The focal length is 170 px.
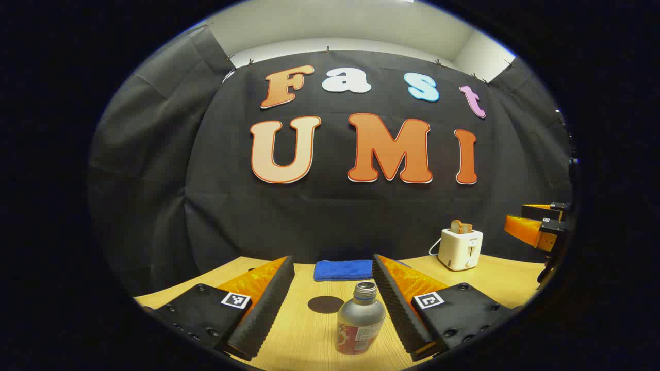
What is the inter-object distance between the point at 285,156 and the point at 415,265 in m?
0.698

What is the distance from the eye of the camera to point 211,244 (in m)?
0.562

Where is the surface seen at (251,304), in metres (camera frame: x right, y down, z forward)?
(-0.045, 0.076, 0.064)

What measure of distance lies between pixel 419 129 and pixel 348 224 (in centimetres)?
54.3

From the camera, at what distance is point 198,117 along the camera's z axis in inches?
22.34

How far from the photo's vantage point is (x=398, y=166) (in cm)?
58.7

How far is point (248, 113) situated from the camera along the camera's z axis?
585 millimetres

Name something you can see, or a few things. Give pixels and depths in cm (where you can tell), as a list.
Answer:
- folded blue cloth [344,269]: 48.3 cm
- silver water bottle [361,322]
- wooden table [309,340]
- dark round coaster [326,304]: 30.8 cm
- white toaster [460,249]: 41.9 cm

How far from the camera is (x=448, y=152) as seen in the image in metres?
0.595

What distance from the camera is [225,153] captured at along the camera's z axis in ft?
1.895

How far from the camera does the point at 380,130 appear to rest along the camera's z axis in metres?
0.591

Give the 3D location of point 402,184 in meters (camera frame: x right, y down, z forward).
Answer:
(0.279, -0.014, 0.591)

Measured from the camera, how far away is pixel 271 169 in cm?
58.1

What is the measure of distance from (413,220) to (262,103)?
84.1 centimetres

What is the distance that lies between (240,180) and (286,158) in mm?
209
